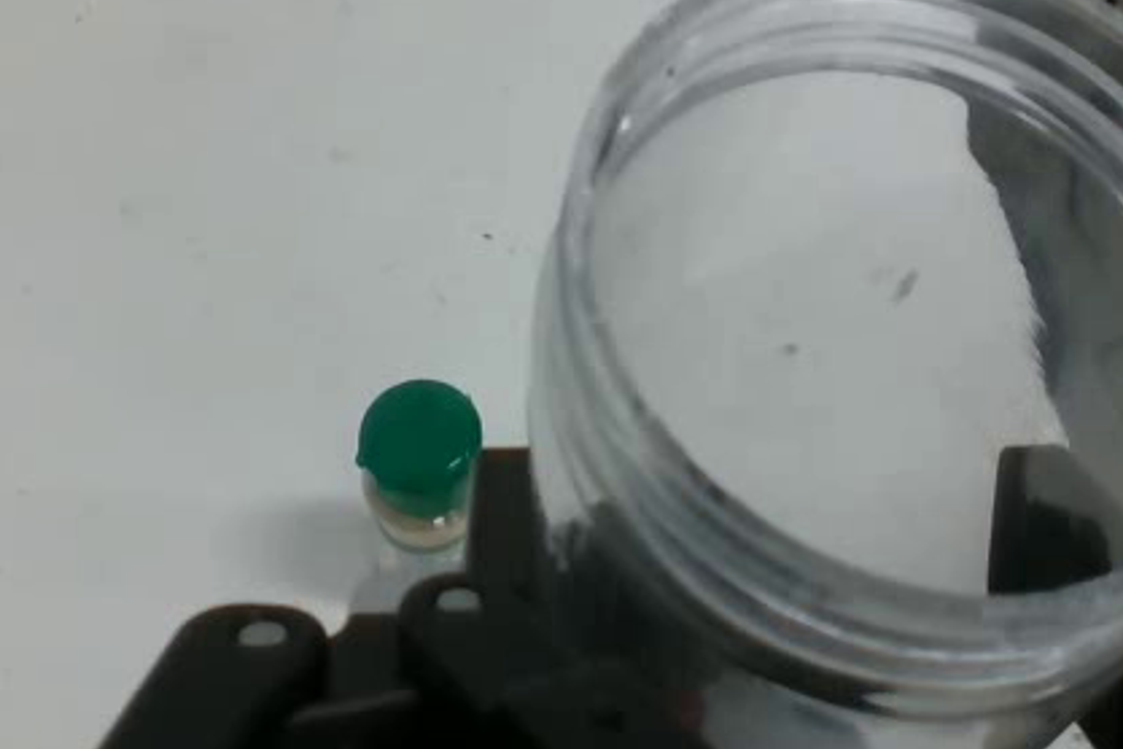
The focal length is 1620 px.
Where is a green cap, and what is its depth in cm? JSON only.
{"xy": [421, 437], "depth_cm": 47.1}
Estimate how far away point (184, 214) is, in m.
0.645
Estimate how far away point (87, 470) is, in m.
0.583
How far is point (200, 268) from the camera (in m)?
0.631
